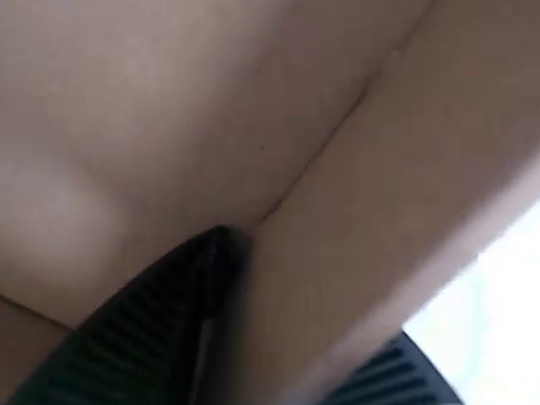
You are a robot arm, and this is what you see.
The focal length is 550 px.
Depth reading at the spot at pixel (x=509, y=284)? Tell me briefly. Somewhere near 0.154 m.
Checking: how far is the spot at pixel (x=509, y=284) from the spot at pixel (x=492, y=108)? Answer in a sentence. It comes to 0.096 m.
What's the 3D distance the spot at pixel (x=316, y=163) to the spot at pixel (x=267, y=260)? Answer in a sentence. It's about 0.026 m.
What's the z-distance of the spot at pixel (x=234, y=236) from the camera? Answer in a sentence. The camera is 0.143 m from the spot at pixel (x=234, y=236).
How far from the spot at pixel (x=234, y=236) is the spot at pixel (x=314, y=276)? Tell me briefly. About 0.051 m apart.
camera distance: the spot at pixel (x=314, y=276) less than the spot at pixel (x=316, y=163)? yes
